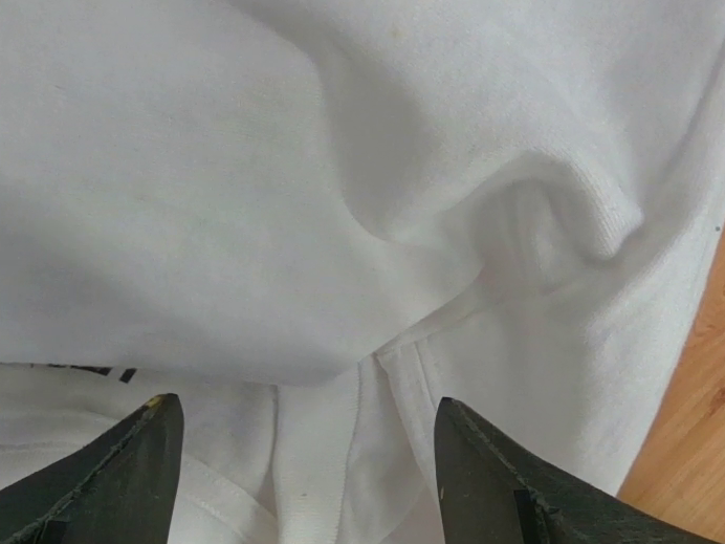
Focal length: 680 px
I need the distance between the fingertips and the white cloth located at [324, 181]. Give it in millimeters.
52 mm
